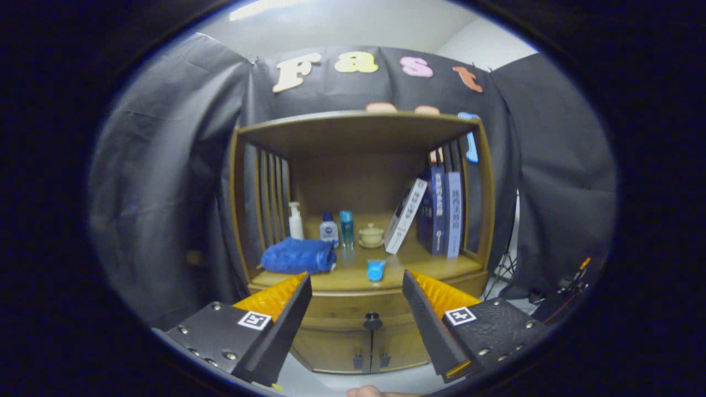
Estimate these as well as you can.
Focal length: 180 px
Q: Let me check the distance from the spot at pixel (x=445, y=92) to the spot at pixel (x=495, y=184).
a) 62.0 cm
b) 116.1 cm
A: a) 62.0 cm
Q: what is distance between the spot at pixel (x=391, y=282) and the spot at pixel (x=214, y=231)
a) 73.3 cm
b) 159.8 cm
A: a) 73.3 cm
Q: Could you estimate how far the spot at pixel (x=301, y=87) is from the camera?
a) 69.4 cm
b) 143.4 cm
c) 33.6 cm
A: a) 69.4 cm
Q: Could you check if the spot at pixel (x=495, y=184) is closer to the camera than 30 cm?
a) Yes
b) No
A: b) No
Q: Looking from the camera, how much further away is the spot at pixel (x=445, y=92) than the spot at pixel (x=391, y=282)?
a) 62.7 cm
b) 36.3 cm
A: b) 36.3 cm
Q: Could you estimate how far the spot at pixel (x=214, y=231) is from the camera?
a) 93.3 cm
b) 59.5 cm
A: b) 59.5 cm
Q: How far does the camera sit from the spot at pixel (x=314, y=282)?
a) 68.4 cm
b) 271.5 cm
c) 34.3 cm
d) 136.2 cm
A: c) 34.3 cm
